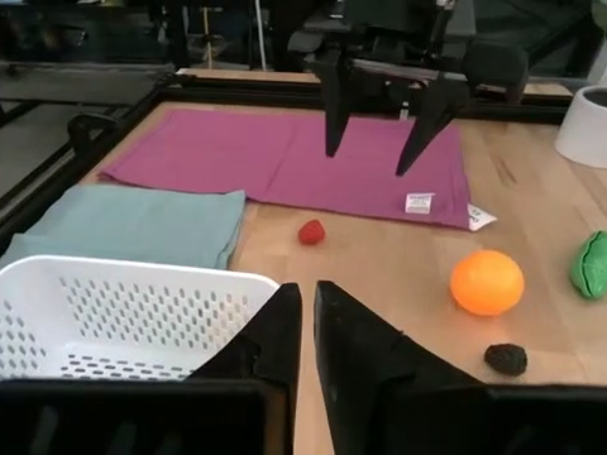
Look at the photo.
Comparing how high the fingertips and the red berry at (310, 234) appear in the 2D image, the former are lower.
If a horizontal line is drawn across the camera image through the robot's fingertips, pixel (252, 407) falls below it.
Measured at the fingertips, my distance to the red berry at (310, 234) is 30.4 centimetres.
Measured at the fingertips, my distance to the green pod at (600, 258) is 37.4 centimetres.
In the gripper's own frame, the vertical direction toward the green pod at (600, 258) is down.
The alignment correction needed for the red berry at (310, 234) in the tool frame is 2.9 centimetres to the right and 8.8 centimetres down.
